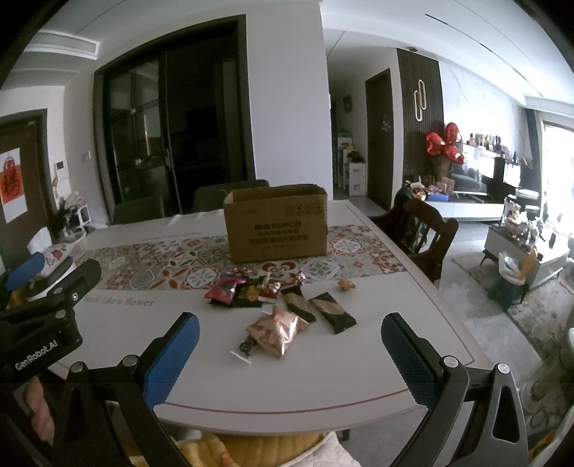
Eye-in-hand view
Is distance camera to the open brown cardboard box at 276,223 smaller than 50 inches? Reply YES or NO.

YES

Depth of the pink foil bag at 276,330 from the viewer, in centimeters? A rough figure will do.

29 centimeters

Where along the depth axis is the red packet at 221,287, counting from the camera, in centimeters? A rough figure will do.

40 centimeters

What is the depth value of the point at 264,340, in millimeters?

288 millimeters

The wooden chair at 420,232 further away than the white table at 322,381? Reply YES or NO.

YES

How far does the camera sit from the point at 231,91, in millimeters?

1508 millimeters

